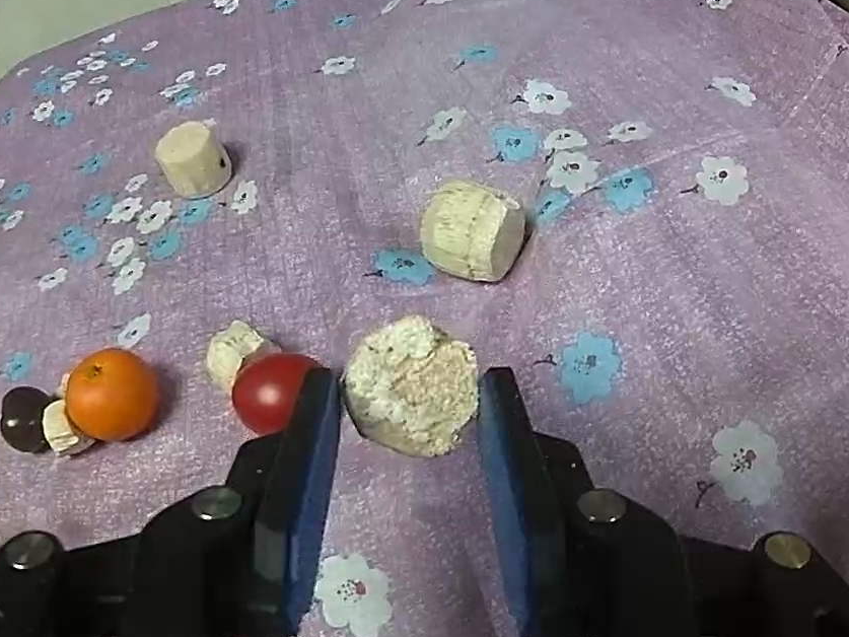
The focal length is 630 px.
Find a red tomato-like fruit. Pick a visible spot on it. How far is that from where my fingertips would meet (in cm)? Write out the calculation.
Where the fingertips would meet: at (408, 403), depth ~ 12.9 cm
Red tomato-like fruit: at (267, 384), depth ~ 17.8 cm
Forward = object depth - fingertip depth = 17.8 - 12.9 = 4.9 cm
Right of the fingertips ~ -4.1 cm
Down from the fingertips ~ 0.9 cm
Total distance = sqrt(forward**2 + right**2 + down**2) = sqrt(4.9**2 + (-4.1)**2 + 0.9**2) = 6.5 cm
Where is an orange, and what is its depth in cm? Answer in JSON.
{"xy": [115, 394], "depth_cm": 19.2}
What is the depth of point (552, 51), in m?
0.312
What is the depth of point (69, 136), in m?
0.431
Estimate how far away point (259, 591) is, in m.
0.064
